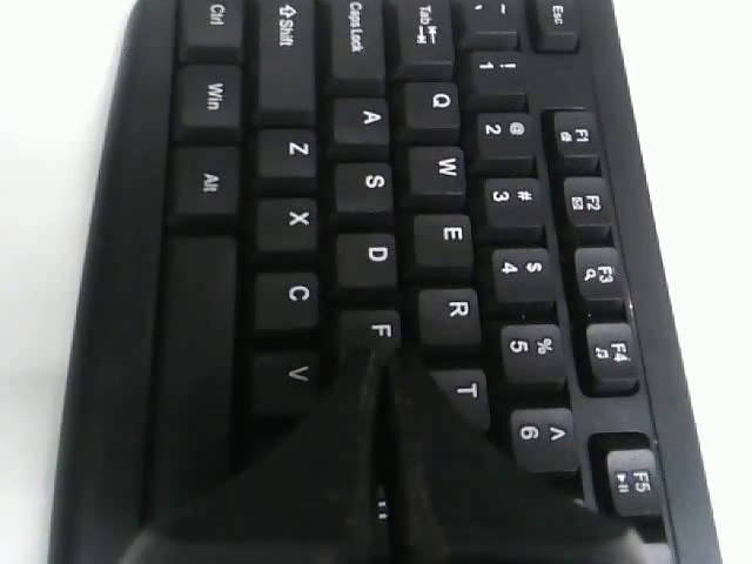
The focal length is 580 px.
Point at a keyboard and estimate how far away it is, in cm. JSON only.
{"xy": [335, 176], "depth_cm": 14.3}
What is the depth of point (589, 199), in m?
0.146
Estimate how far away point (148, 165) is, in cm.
14.4
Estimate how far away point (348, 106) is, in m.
0.150
